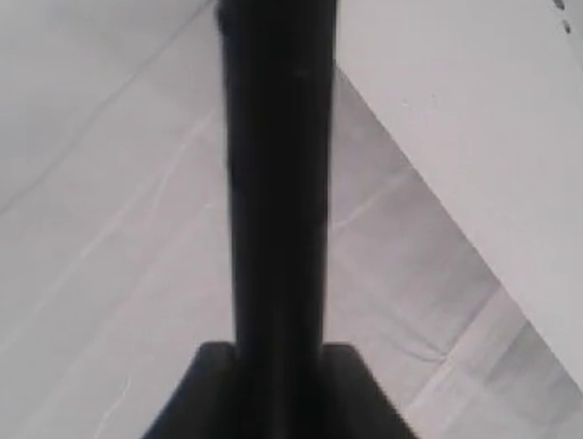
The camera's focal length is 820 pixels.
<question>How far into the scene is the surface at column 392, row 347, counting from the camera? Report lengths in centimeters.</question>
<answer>About 69.3 centimeters.</answer>
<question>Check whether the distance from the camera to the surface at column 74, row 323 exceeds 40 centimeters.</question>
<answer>yes</answer>
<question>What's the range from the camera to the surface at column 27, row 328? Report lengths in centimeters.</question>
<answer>That's 53.1 centimeters.</answer>
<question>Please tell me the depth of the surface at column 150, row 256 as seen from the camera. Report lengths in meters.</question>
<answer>It's 0.555 meters away.</answer>
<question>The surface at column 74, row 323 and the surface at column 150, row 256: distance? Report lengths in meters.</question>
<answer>~0.065 meters</answer>
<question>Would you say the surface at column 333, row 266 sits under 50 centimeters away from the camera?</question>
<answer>no</answer>
